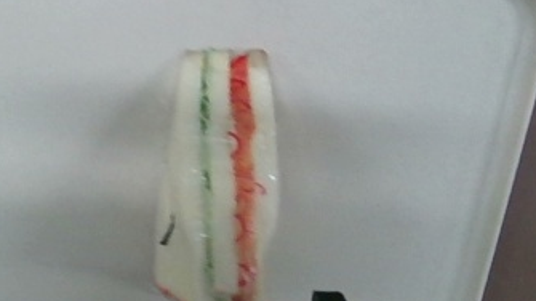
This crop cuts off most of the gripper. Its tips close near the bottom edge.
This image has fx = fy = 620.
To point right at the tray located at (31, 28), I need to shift 6.9 cm to the left and 6.2 cm up.
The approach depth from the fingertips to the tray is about 19.6 cm.
